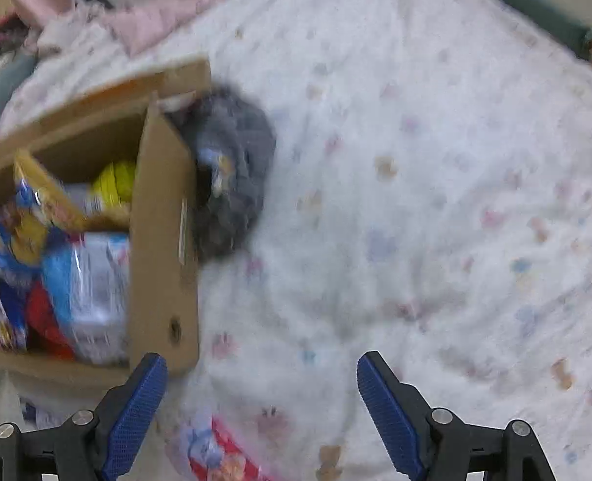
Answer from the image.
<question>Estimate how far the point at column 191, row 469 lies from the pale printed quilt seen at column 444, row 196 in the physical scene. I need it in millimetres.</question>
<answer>The distance is about 300 mm.</answer>
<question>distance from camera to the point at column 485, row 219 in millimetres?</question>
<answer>It's about 230 mm away.</answer>
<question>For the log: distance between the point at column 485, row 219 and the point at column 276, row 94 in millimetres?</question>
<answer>roughly 283 mm</answer>
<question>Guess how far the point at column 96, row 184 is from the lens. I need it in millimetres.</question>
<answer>Roughly 197 mm from the viewpoint.</answer>
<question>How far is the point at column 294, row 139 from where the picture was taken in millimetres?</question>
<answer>It's roughly 305 mm from the lens.</answer>
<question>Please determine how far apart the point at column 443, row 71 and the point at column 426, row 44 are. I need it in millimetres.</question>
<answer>It comes to 100 mm.</answer>
